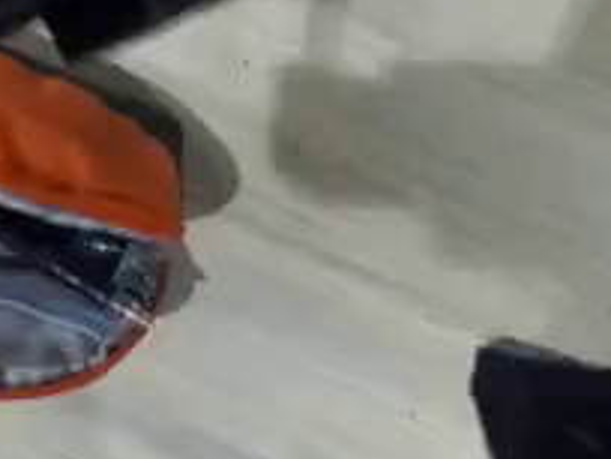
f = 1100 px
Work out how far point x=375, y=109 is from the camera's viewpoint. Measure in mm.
410 millimetres
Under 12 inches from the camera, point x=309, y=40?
no
